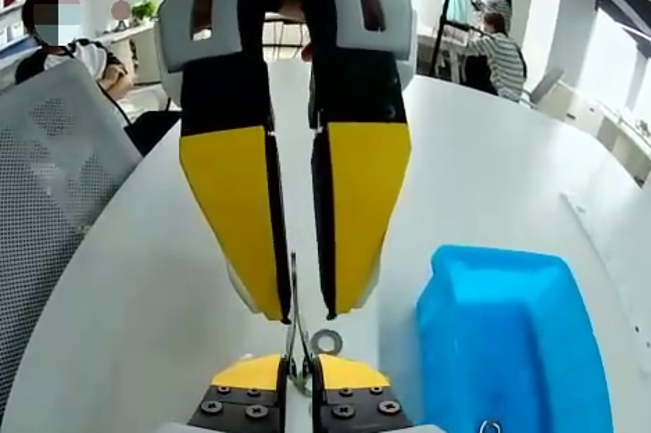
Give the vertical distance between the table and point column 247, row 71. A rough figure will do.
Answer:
It's 150 mm up.
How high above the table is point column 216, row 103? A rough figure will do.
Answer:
It's 145 mm up.
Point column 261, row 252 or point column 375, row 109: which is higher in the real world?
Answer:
Point column 375, row 109 is higher.
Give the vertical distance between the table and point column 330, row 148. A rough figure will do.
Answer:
It's 136 mm up.
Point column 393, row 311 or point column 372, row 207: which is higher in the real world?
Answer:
Point column 372, row 207 is higher.
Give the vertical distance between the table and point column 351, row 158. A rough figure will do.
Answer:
It's 134 mm up.
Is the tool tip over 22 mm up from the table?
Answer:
yes
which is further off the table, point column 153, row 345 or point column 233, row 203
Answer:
Point column 233, row 203 is higher.
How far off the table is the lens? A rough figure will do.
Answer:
The camera is at 169 mm.
